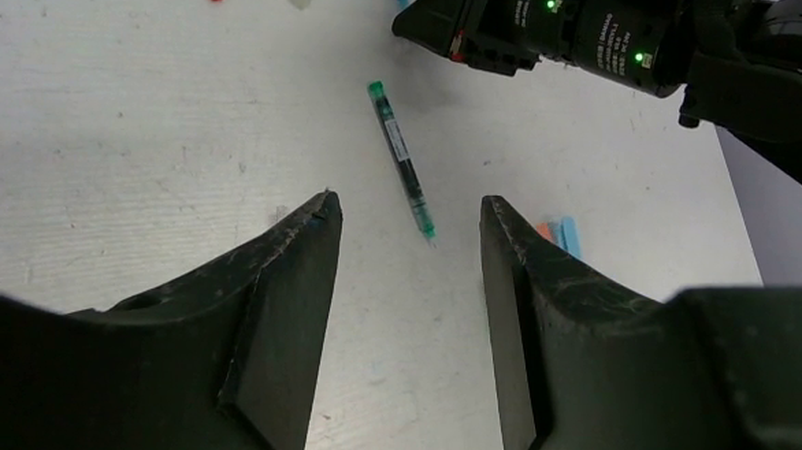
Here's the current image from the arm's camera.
How far ahead along the tool axis is the green pen at <400, 157> from the TCP? Reply in plain English. Answer: Roughly 14.9 centimeters ahead of the tips.
Tell me which way, left or right, the TCP should go for the green pen at <400, 157>. Reply in plain English. Answer: The answer is left.
